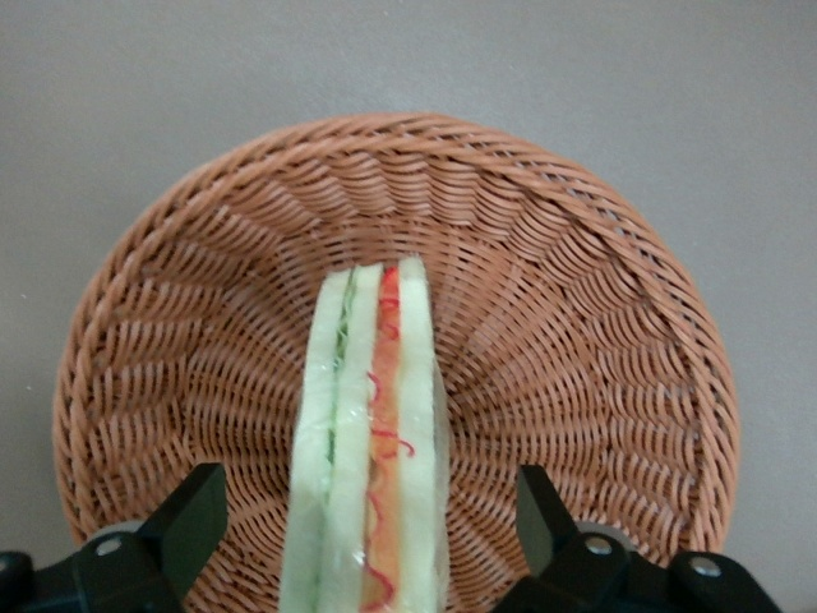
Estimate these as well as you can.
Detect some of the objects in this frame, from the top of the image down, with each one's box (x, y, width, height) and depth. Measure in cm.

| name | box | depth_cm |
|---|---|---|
| brown wicker basket | [54, 114, 684, 498] | 24.2 |
| wrapped sandwich | [280, 258, 168, 355] | 15.3 |

